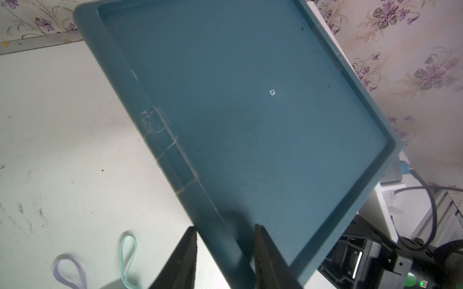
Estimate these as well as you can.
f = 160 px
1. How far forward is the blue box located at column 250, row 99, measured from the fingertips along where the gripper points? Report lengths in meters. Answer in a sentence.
The axial distance from the jaws to the blue box located at column 250, row 99 is 0.060 m.
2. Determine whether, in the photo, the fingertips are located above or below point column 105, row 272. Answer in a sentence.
The fingertips appear above point column 105, row 272 in the photo.
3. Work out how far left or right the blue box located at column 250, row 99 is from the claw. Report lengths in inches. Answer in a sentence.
Lining my fingers up with the blue box located at column 250, row 99 takes a sideways move of 0.7 in right.
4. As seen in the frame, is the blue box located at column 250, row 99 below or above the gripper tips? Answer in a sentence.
In the frame, the blue box located at column 250, row 99 is above the gripper tips.
